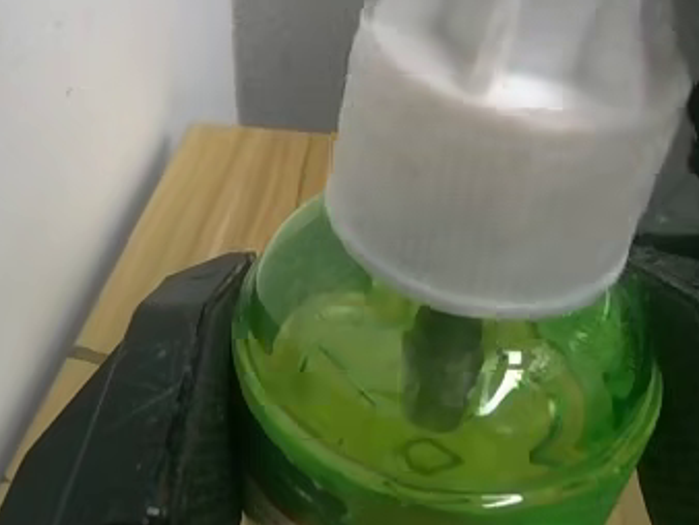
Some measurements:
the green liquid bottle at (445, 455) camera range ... 6.9 centimetres
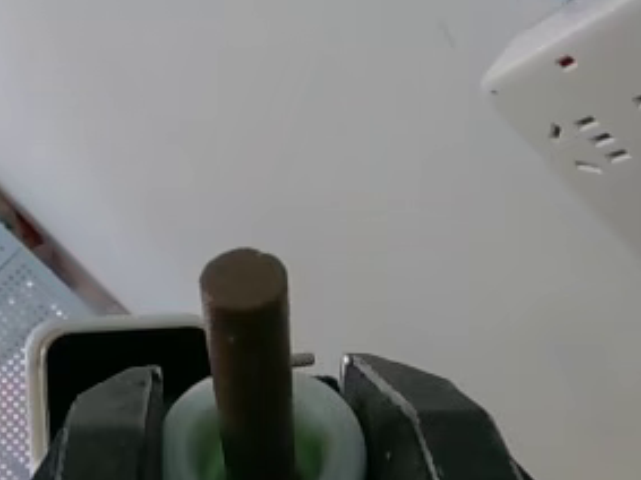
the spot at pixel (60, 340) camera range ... 19.4 centimetres
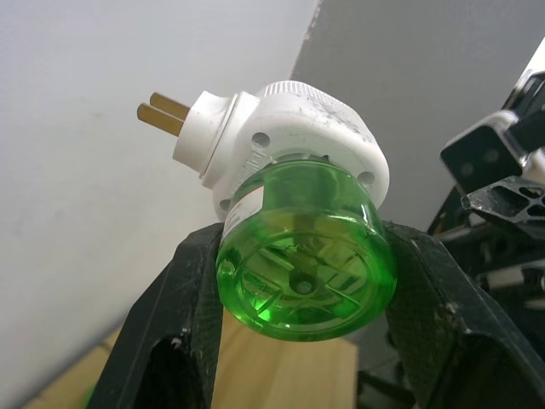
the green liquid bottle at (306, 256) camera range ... 7.8 centimetres
